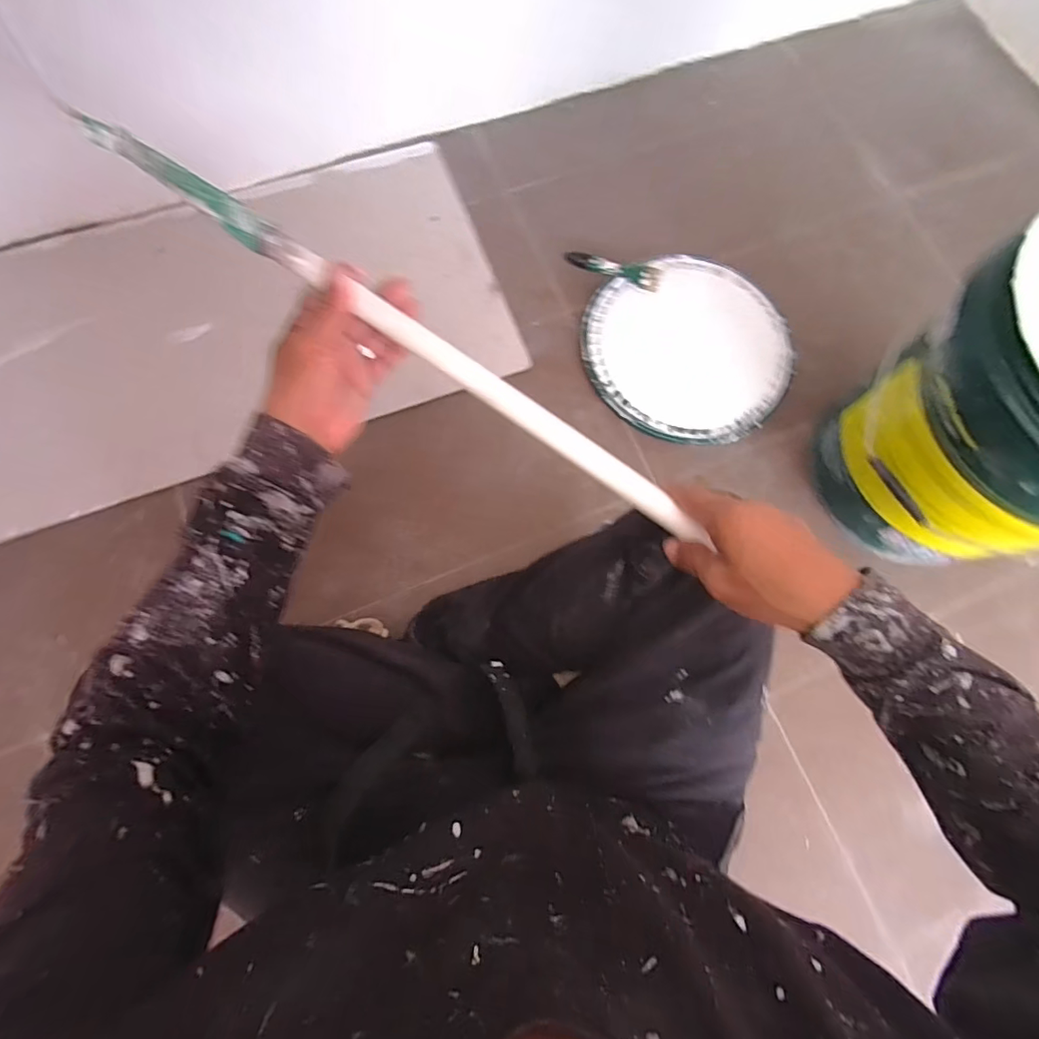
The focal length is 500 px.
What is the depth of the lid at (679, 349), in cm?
75.3
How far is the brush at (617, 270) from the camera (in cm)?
75.7
